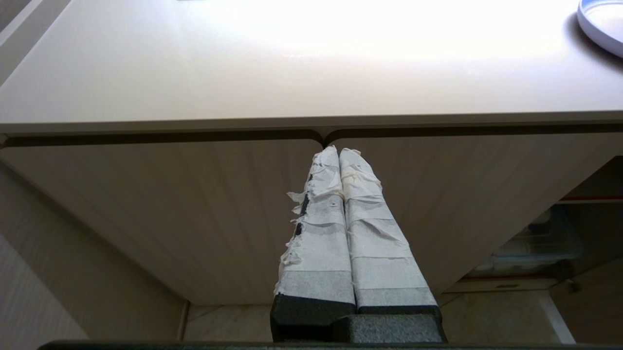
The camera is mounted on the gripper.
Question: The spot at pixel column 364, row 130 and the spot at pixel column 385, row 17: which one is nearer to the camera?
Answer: The spot at pixel column 364, row 130

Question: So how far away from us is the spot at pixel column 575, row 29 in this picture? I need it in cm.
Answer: 47.2 cm

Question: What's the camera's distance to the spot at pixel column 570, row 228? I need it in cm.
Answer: 97.1 cm

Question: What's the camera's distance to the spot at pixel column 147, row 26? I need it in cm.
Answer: 46.0 cm

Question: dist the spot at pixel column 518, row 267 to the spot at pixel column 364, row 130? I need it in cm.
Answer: 91.9 cm

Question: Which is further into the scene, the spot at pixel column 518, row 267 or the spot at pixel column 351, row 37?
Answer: The spot at pixel column 518, row 267

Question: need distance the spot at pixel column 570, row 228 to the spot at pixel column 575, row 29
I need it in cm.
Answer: 74.3 cm

